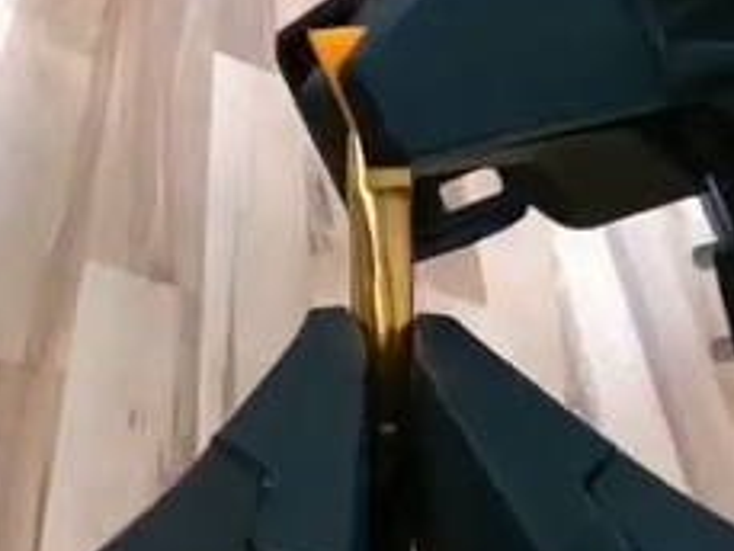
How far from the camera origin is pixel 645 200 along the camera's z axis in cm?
16.3

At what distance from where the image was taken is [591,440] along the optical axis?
0.079 metres

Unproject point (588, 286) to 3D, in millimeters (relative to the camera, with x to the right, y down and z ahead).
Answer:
(105, 5, 508)

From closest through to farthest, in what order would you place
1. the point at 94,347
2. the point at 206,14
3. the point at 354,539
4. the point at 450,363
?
the point at 354,539
the point at 450,363
the point at 94,347
the point at 206,14

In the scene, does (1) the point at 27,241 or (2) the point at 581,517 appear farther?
(1) the point at 27,241

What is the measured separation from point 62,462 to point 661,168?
20.6 cm

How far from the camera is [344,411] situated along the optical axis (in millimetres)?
83

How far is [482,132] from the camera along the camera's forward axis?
113mm

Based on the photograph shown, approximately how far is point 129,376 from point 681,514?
27.7 centimetres

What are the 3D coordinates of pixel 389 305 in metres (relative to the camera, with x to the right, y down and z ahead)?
(0.002, 0.003, 0.105)

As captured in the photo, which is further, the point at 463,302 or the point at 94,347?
the point at 463,302

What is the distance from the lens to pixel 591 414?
0.449m

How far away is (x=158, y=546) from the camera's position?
0.205 ft

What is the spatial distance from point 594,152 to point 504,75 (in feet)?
0.140

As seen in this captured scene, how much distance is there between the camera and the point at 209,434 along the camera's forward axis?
33.3 cm

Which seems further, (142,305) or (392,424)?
(142,305)

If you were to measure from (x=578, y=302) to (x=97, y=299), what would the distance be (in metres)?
0.243

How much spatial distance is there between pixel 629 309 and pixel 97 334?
0.282 metres

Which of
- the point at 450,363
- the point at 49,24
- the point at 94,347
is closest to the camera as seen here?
the point at 450,363

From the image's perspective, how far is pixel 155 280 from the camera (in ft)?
1.179

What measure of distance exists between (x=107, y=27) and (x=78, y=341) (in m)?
0.165

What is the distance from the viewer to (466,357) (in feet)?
0.315

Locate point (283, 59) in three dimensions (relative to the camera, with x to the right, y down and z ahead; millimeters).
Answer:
(-18, -48, 225)
